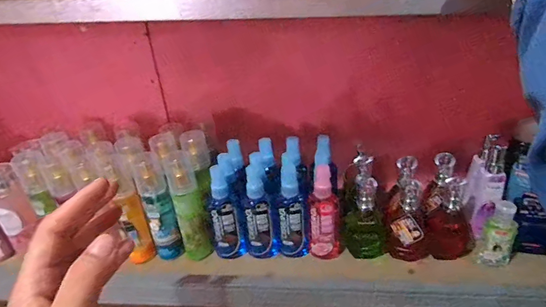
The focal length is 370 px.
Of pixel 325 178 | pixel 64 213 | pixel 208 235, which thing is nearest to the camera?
pixel 64 213

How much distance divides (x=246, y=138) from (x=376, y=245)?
11.66 inches

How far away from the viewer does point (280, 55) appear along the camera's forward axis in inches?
23.50

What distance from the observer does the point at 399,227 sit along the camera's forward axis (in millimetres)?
480

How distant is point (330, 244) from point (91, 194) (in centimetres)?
33.7

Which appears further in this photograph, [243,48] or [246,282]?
[243,48]

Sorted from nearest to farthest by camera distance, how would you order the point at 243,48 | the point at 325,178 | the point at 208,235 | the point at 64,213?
the point at 64,213, the point at 325,178, the point at 208,235, the point at 243,48

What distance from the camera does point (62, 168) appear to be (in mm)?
508

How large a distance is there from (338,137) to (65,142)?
16.35 inches

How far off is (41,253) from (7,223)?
1.254 ft

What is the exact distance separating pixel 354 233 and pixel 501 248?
195mm

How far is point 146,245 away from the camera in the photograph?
54.4 centimetres

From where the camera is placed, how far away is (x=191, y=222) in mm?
517

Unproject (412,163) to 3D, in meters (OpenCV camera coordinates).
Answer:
(0.198, 0.014, 0.500)

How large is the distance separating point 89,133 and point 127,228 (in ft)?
0.540

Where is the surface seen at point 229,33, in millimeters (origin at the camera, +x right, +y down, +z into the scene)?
(-69, -194, 597)

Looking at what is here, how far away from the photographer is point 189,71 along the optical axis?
0.627m

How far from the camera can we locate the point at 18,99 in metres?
0.756

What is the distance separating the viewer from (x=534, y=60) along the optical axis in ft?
0.767

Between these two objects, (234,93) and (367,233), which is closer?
(367,233)

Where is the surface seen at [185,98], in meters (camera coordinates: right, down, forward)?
(-0.147, -0.095, 0.644)

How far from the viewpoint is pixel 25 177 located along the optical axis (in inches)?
20.56

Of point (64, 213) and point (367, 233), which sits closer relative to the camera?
point (64, 213)
